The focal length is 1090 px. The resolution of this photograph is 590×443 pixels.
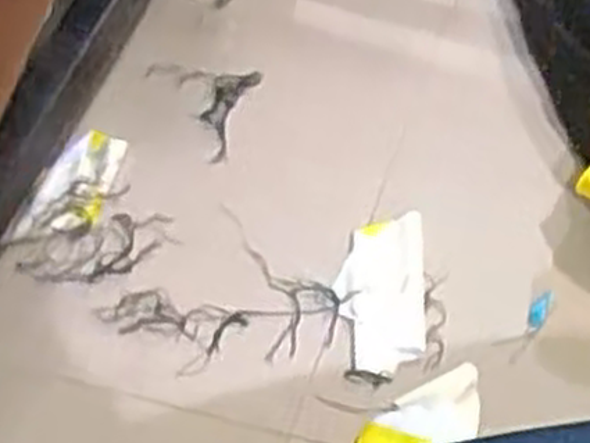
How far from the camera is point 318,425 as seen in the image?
711 mm

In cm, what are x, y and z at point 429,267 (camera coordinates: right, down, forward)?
(10.0, 3.4, 80.0)

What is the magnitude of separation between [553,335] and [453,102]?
234 millimetres

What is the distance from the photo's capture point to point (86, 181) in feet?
2.755

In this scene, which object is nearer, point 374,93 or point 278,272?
point 278,272

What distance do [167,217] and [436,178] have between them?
21.1 centimetres

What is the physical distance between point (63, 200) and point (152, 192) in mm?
65

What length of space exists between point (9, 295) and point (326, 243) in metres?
0.230

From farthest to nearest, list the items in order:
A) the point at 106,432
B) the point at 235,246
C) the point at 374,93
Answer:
the point at 374,93, the point at 235,246, the point at 106,432

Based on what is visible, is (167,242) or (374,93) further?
(374,93)

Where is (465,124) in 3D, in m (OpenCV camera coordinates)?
(0.138, -0.078, 0.876)

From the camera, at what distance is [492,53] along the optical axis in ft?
3.006

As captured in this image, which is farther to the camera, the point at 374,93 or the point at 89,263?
the point at 374,93

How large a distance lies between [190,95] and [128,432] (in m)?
0.306

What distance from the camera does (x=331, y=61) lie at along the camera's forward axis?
3.017 ft

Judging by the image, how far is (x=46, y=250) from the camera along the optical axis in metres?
0.813

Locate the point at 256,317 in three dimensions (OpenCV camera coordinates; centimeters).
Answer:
(-2.7, 6.8, 76.6)

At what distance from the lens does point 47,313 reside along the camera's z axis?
0.782m

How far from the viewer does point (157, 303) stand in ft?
2.551

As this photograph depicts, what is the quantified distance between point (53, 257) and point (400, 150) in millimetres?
278

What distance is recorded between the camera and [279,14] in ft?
3.147

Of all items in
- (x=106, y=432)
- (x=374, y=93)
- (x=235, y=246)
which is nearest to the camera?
(x=106, y=432)

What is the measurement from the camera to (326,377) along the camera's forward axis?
737mm
